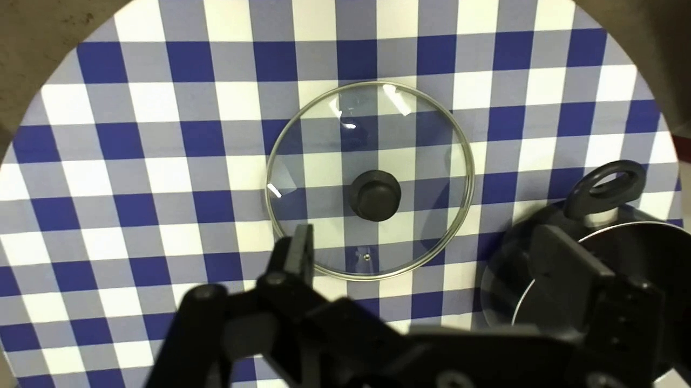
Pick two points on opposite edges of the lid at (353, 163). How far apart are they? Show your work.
Real span ≈ 25.4 cm
Edge pixels: (297, 113), (445, 246)
Span in the image = √((445 − 297)² + (246 − 113)²) = 199 px
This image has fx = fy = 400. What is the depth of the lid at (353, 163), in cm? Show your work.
Distance from the camera = focal length × real span ÷ span in the image = 400 × 25.4 ÷ 199 = 51.1 cm
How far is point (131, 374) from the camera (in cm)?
55.0
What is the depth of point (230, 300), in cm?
10.7
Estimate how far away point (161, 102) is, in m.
0.44
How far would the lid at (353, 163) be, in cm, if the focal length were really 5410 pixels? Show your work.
Distance from the camera = focal length × real span ÷ span in the image = 5410 × 25.4 ÷ 199 = 690.5 cm
